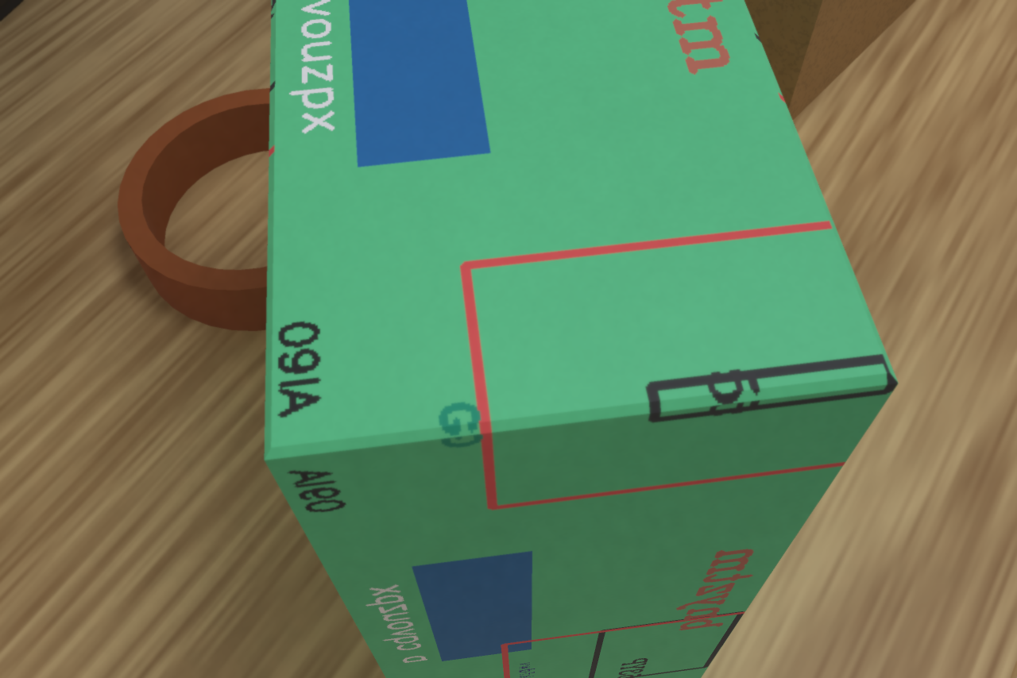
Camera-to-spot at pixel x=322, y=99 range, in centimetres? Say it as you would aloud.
Eleven centimetres.

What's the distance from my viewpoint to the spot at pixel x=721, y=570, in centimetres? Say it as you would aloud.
Thirteen centimetres.

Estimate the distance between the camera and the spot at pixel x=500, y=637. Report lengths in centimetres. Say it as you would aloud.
Fifteen centimetres.

